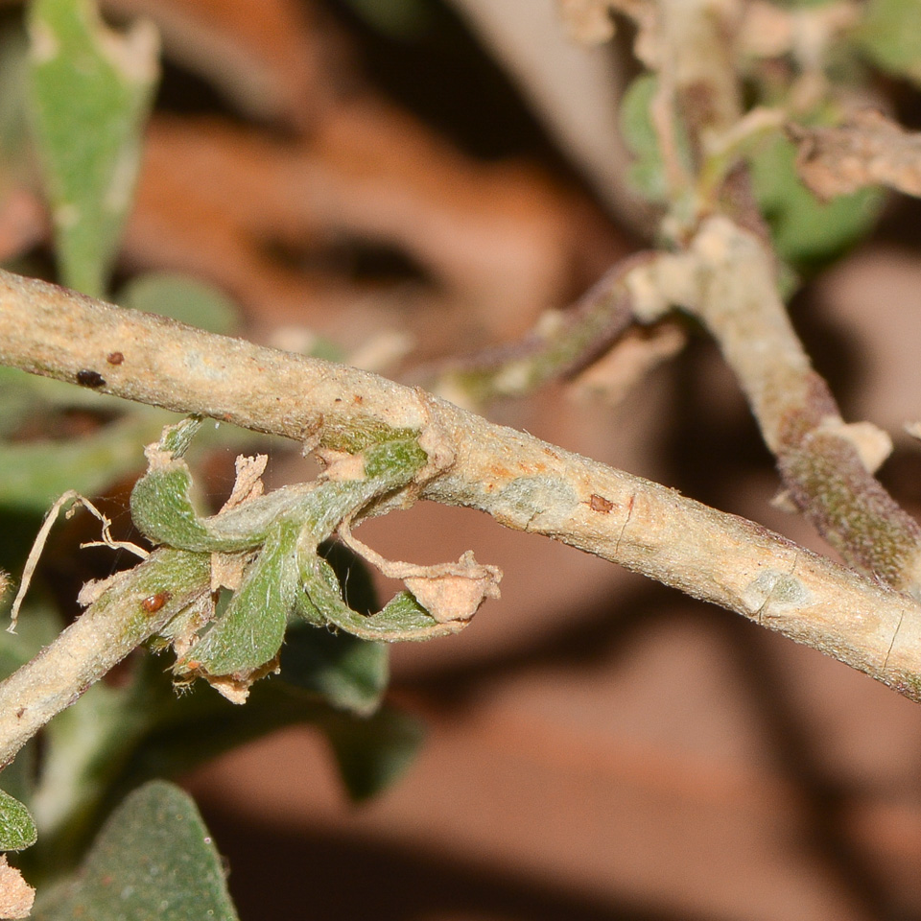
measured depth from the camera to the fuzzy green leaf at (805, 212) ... 13 cm
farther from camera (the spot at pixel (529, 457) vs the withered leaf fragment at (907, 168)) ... the withered leaf fragment at (907, 168)
